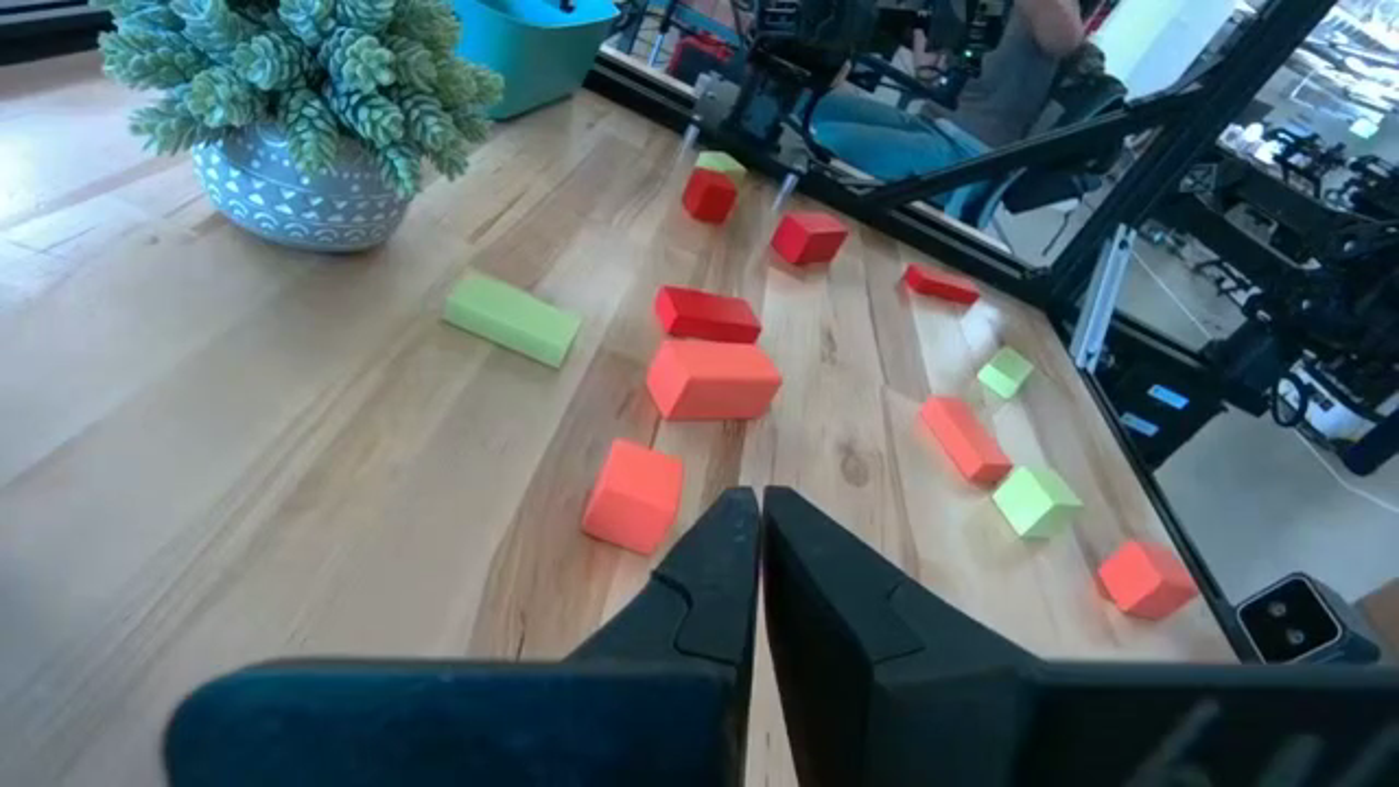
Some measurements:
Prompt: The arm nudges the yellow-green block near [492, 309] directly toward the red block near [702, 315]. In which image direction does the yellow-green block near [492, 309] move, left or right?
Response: right

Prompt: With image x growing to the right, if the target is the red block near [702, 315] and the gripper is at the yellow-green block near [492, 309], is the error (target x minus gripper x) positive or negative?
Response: positive

